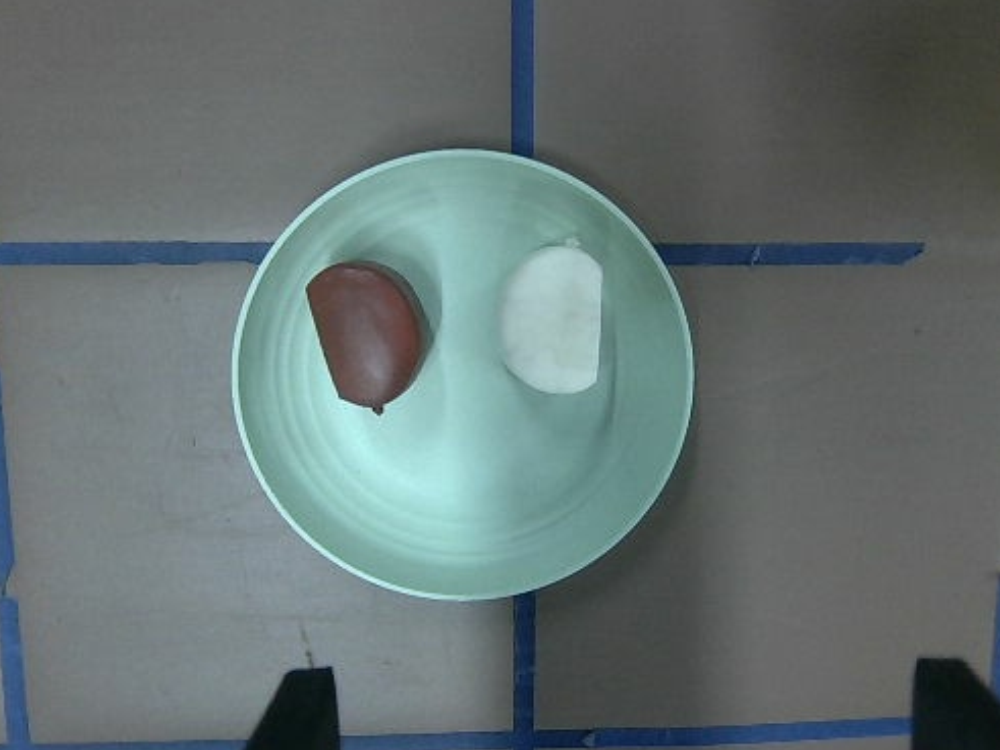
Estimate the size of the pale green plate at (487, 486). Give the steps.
Actual size ≈ 19.9 cm
Edges: (233, 375), (691, 375)
Size in the image = 691 - 233 = 458 px
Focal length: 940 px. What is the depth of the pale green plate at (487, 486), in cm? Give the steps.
Depth = focal length · actual size / size in the image = 940 · 19.9 / 458 = 40.8 cm
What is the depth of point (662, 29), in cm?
41.8
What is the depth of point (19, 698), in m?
0.449
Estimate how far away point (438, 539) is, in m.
0.441
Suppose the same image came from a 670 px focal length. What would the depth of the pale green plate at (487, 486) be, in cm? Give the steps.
Depth = focal length · actual size / size in the image = 670 · 19.9 / 458 = 29.1 cm
